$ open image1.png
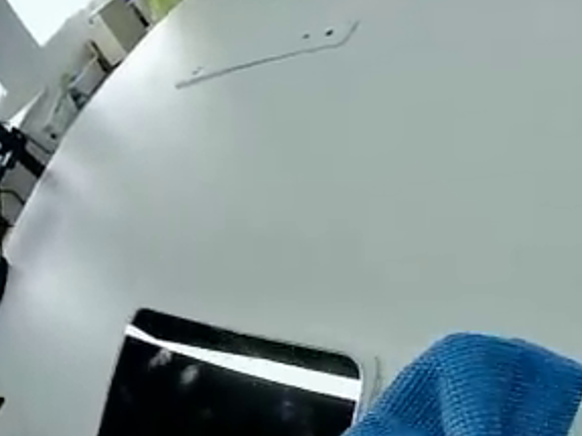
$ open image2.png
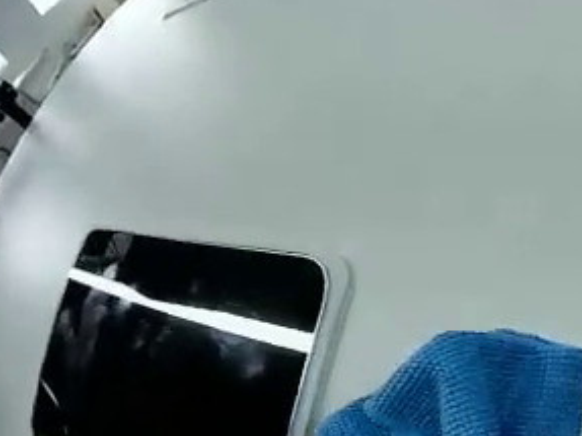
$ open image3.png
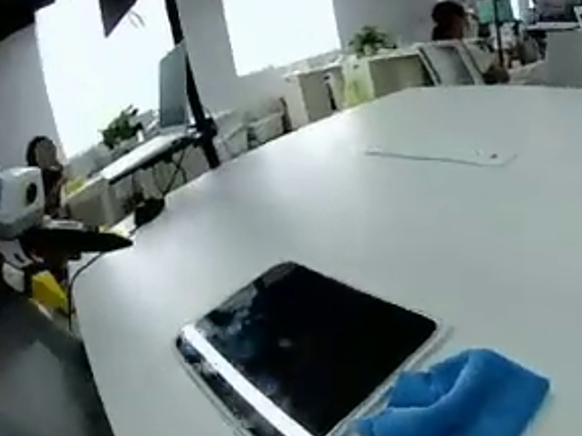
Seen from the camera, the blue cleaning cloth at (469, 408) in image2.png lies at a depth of 3.6 inches.
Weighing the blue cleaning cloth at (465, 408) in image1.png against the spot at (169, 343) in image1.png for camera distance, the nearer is the blue cleaning cloth at (465, 408) in image1.png.
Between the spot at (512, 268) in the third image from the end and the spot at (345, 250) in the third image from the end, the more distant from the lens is the spot at (345, 250) in the third image from the end.
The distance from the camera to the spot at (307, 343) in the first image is 9.7 inches.
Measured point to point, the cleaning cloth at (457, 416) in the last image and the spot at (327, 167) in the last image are 24.4 inches apart.
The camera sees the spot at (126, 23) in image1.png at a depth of 175.2 inches.
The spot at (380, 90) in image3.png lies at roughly 153.8 inches from the camera.
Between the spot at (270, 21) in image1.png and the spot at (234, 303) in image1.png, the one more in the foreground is the spot at (234, 303) in image1.png.
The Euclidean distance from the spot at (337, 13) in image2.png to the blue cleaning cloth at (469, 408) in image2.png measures 10.9 inches.
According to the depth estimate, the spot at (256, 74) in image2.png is 11.4 inches from the camera.
